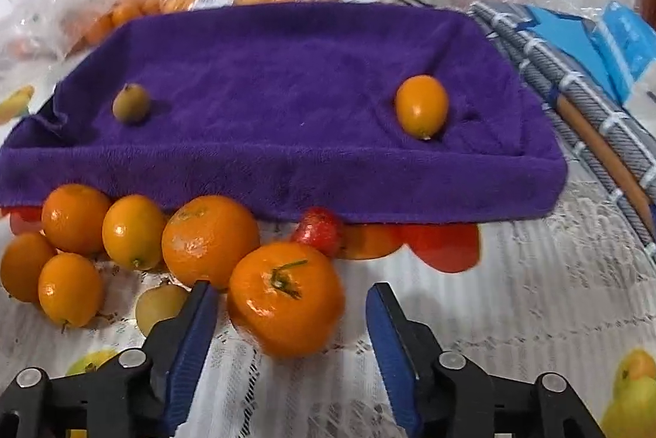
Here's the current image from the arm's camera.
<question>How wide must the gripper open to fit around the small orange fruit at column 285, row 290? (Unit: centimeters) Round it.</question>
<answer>My estimate is 4 cm.</answer>
